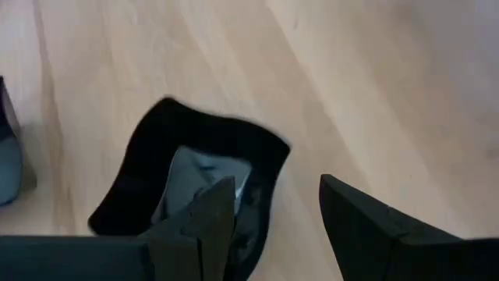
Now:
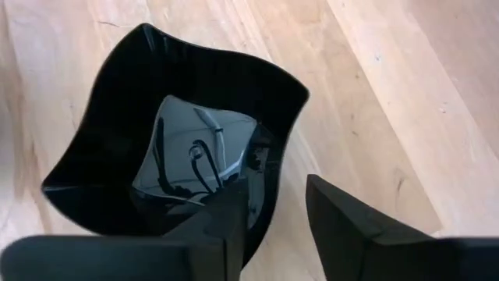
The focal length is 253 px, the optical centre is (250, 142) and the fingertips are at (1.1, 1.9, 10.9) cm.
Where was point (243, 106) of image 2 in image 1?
[240, 154]
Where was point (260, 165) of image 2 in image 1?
[255, 202]
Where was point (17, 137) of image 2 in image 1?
[56, 181]
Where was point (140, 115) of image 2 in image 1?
[160, 162]
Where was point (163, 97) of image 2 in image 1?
[177, 147]
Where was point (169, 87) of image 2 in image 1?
[183, 140]
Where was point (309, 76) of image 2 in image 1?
[292, 130]
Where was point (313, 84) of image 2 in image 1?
[296, 137]
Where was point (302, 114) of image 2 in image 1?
[286, 163]
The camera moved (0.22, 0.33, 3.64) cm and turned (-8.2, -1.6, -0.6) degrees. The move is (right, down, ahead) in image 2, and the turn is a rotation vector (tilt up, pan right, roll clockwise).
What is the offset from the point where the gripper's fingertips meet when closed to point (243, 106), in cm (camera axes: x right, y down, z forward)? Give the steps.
Same point in image 1: (240, 154)
Lens distortion: small
Corrected for the turn = (240, 154) rotated by (8.2, 1.6, 0.6) degrees = (247, 118)
Shift in y = 118 - 106 = 12 px
Pixels from centre = 118 - 142 = -24 px
Depth = (focal length · move down - pixels from centre · move ahead) / shift = (253 · 0.33 - (-24) · 3.64) / 12 = (83.49 - (-87.36)) / 12 = 170.85 / 12 = 14.2 cm
Right of the camera = (x - centre x) · depth / focal length = (243 - 250) · 14.2 / 253 = -0.4 cm
Down from the camera = (y - centre y) · depth / focal length = (106 - 142) · 14.2 / 253 = -2.0 cm
From the fingertips = (right, down, depth) - fingertips = (-0.4, -2.0, 14.2) - (1.1, 1.9, 10.9) = (-1.5, -3.9, 3.3) cm
Is that point where the fingertips would close? no
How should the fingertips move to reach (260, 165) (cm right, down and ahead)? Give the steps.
Same point in image 1: (255, 202)
Lens distortion: small
Corrected for the turn = (255, 202) rotated by (8.2, 1.6, 0.6) degrees = (261, 165)
Shift in x = 261 - 260 = 1 px, too small to triangulate
Depth by eye ≈ 12.9 cm
Right of the camera = (x - centre x) · depth / focal length = (260 - 250) · 12.9 / 253 = 0.5 cm
Down from the camera = (y - centre y) · depth / focal length = (165 - 142) · 12.9 / 253 = 1.2 cm
From the fingertips = (right, down, depth) - fingertips = (0.5, 1.2, 12.9) - (1.1, 1.9, 10.9) = (-0.6, -0.7, 2.0) cm
Is that point where the fingertips would close? no
